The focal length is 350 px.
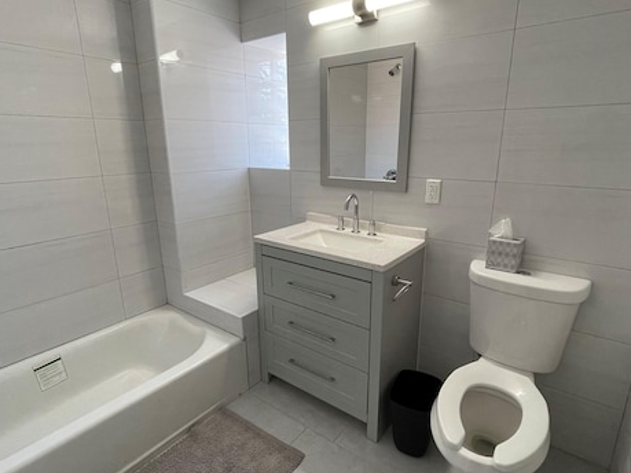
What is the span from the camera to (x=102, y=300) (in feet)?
6.61

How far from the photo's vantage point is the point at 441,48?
155cm

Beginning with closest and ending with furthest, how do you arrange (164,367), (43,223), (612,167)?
1. (612,167)
2. (43,223)
3. (164,367)

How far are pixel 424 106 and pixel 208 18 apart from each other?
134 centimetres

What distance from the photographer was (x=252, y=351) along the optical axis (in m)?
2.00

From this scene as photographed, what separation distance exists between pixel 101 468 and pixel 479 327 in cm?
166

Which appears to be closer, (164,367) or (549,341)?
(549,341)

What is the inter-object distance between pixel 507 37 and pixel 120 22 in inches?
74.4

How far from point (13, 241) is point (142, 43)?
120 cm

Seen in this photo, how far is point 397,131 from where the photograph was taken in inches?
67.9

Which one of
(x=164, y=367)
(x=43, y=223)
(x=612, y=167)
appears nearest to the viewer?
(x=612, y=167)

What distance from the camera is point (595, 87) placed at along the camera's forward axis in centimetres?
126

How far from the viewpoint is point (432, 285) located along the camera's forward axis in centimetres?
178

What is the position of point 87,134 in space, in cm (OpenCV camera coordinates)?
(-119, -53, 183)

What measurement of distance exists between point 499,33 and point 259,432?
81.1 inches

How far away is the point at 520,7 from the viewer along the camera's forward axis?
1357 millimetres

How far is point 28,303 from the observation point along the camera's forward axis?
5.70 ft

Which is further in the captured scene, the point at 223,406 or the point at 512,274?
the point at 223,406

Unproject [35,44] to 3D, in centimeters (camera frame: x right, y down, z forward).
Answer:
(-128, -87, 161)

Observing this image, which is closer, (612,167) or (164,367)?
(612,167)

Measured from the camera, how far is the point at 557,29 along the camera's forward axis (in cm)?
130

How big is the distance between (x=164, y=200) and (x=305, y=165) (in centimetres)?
87

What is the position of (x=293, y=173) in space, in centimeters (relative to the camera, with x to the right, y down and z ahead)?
(-14, -39, 219)
